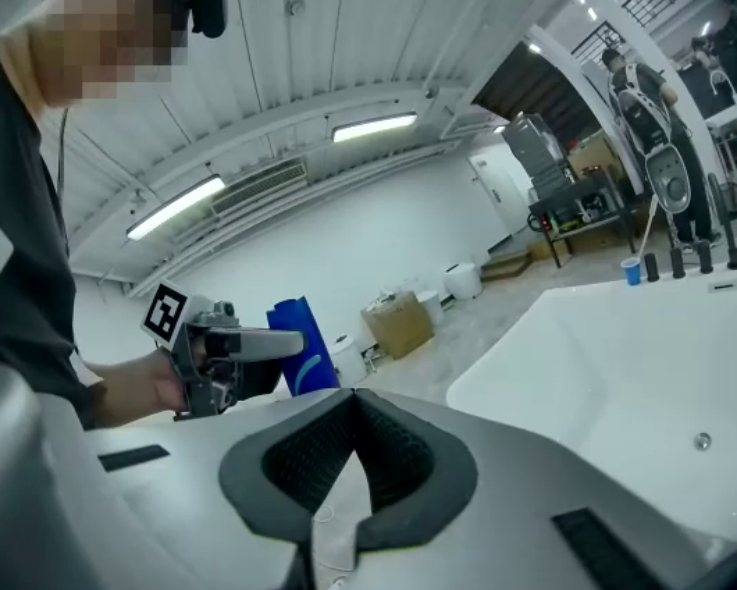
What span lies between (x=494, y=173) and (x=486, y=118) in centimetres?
130.6

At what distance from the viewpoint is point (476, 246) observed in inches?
153.87

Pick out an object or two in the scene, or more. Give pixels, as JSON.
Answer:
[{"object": "tub", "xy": [632, 355]}, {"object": "bottle", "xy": [313, 366]}]

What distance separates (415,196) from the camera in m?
3.668

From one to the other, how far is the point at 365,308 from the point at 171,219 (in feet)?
10.054

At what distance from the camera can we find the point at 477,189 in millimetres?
4058

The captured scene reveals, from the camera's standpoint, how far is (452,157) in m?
3.987

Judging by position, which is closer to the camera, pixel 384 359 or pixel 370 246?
pixel 384 359

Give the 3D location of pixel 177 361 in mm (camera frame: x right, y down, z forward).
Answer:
(-183, 66, 153)

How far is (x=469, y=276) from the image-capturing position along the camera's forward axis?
3.105m

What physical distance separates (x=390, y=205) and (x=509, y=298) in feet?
7.943

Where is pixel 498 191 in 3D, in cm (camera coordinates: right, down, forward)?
(306.7, -238.2, 423.1)

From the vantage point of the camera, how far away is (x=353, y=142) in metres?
2.773

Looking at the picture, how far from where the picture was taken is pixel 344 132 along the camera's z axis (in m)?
1.939

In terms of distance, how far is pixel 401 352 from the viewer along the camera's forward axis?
8.443ft

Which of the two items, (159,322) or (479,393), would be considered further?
(479,393)

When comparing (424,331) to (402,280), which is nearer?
(424,331)

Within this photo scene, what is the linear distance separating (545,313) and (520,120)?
317.3 cm
